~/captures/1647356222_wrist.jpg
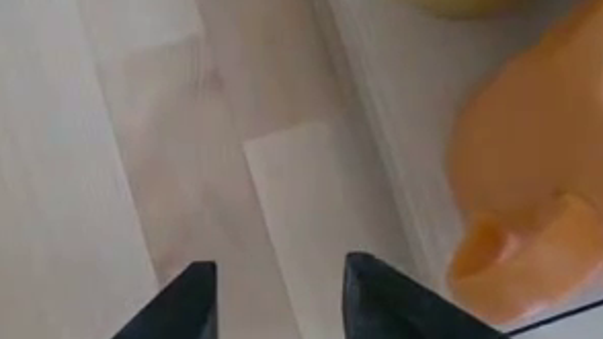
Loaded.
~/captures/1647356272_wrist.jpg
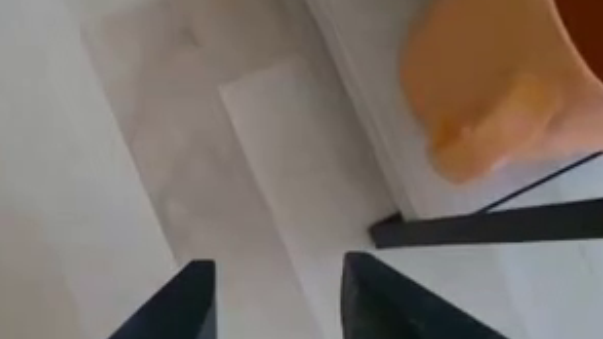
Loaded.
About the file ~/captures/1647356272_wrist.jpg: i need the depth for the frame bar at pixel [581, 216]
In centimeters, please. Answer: 19.3
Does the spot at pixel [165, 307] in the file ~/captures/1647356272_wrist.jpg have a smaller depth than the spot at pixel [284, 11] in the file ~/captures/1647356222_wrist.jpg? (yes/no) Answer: yes
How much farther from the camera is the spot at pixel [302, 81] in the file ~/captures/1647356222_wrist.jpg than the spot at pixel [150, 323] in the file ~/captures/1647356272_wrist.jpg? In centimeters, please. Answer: 19.9
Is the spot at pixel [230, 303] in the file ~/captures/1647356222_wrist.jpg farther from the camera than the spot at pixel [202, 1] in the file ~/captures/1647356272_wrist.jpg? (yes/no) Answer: no
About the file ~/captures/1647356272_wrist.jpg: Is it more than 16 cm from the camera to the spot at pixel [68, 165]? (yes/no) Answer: yes
